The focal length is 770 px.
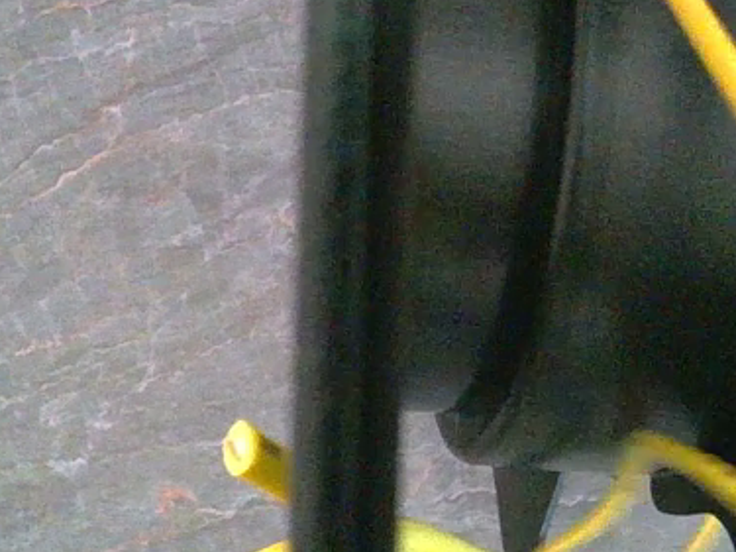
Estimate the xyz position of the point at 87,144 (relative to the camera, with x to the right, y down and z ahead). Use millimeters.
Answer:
(-147, -69, 400)

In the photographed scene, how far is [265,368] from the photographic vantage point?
1.180ft

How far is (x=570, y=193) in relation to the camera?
9.2 cm

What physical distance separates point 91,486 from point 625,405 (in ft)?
1.074

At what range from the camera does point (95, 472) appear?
373 mm

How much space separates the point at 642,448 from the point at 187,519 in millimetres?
289

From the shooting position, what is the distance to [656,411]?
4.21 inches

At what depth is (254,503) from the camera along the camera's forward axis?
1.154 feet

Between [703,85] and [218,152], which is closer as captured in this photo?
[703,85]

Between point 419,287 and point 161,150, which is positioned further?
point 161,150

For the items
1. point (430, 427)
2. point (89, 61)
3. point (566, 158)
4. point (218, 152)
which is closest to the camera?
point (566, 158)

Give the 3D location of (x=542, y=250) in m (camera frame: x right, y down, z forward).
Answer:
(0.022, -0.003, 0.096)

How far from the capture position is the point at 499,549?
1.049 ft

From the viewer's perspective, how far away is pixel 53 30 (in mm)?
416

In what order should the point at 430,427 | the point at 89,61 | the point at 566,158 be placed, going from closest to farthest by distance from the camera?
the point at 566,158 → the point at 430,427 → the point at 89,61

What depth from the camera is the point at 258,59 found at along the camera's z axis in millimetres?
383

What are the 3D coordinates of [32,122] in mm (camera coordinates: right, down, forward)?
(-181, -83, 411)

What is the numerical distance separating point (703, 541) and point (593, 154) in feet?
0.878

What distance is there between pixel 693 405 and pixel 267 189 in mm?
288

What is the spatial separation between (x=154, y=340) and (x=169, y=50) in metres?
0.150

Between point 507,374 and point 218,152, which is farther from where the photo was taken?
point 218,152

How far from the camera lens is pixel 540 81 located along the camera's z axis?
0.092 metres
